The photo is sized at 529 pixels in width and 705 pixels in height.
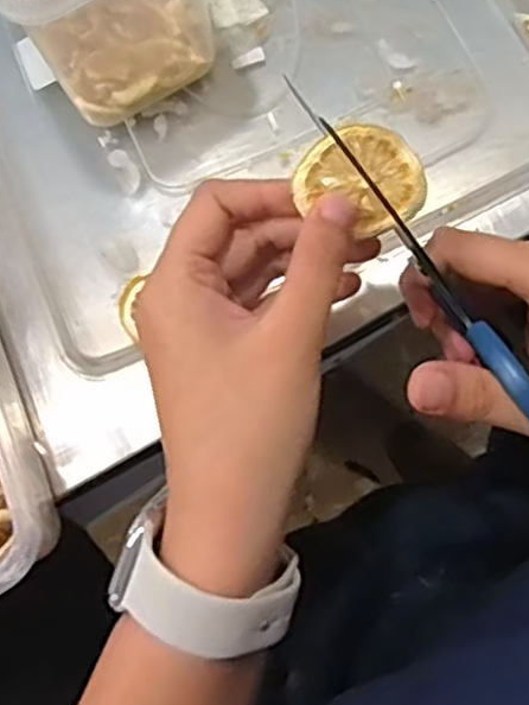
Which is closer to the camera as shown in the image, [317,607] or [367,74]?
[367,74]

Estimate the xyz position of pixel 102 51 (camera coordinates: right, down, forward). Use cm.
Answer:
(-8.2, -15.0, 38.0)

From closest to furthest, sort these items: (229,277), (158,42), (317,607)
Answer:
(229,277) < (158,42) < (317,607)

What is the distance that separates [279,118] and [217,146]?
3.6 cm

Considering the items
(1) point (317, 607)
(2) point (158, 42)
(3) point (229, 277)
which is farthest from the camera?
(1) point (317, 607)

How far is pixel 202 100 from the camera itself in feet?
1.348

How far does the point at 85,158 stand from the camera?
40.7 cm

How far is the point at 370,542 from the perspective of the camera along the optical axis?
0.544m

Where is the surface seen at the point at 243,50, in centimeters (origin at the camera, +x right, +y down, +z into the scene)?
(-1.1, -16.4, 41.3)

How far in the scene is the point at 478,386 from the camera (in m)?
0.287

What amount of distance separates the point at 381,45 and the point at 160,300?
0.212m

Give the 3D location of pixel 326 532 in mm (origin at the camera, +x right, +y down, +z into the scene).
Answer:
(40, 113, 553)

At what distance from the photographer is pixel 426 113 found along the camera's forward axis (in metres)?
0.393

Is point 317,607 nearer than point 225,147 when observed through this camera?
No

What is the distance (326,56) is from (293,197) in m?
0.155

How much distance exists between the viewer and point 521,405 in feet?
0.949

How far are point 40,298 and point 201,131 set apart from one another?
4.66 inches

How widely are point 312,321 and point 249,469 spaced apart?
53 millimetres

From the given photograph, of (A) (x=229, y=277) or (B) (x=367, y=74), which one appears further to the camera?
(B) (x=367, y=74)

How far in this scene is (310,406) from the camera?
280 mm

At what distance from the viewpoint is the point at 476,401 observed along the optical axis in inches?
11.29

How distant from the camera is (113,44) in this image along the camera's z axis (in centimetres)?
38.2
